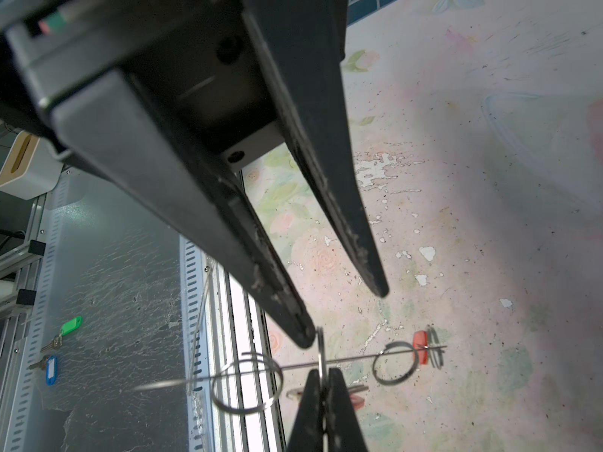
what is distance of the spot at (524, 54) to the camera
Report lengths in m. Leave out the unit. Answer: 0.380
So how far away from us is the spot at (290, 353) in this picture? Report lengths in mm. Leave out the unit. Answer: 347
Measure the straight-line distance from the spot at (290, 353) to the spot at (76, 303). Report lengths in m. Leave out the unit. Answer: 0.466
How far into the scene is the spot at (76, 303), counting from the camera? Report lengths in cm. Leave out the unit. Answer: 53.4
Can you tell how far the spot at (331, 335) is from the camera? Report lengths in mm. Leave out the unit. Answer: 336
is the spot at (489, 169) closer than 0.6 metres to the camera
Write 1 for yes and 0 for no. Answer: 1
